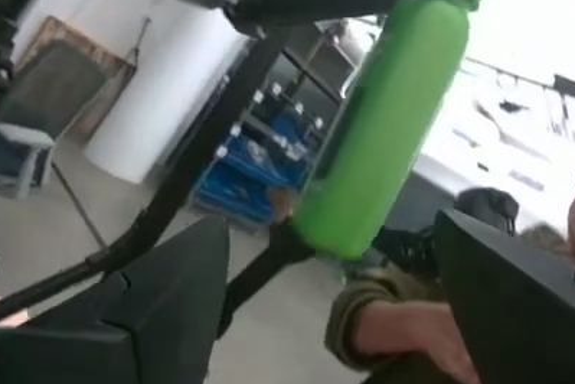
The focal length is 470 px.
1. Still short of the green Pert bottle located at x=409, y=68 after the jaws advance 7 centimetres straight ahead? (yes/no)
No.
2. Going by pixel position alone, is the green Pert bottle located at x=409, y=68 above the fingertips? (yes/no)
Yes.
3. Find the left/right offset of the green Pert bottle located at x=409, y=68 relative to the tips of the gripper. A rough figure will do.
0.02 metres right.
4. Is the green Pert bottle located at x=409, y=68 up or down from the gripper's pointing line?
Up.
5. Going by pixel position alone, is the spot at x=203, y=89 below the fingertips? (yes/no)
No.
